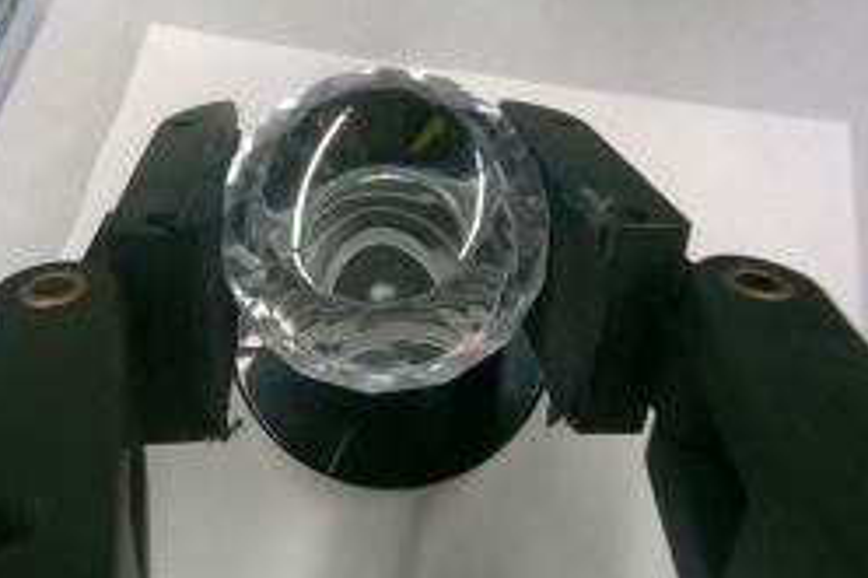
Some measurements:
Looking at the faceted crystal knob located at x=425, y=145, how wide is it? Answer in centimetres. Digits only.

3.7

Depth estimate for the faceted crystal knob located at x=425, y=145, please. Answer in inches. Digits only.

3.5

